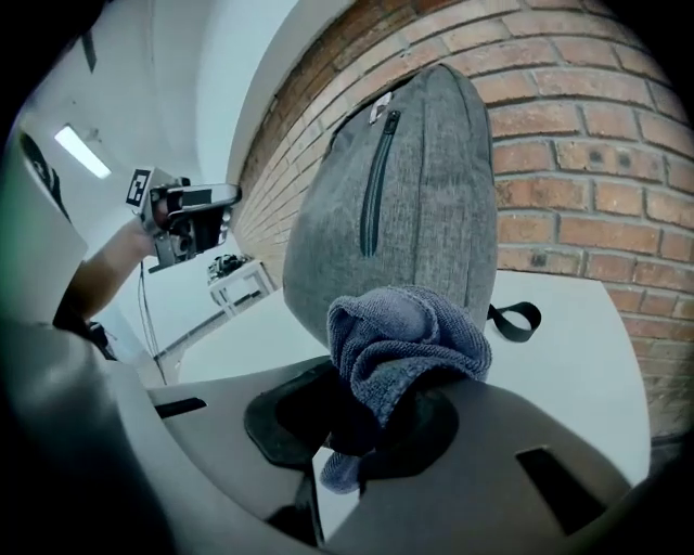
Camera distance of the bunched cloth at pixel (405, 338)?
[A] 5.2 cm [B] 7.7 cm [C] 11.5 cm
B
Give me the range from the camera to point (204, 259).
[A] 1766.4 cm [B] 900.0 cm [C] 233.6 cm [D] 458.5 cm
C
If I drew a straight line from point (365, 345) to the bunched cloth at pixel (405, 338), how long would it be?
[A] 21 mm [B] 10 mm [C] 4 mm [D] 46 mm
A
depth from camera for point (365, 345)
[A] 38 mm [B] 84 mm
B
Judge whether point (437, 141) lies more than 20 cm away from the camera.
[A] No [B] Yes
A
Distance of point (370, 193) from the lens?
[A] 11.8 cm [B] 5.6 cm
A
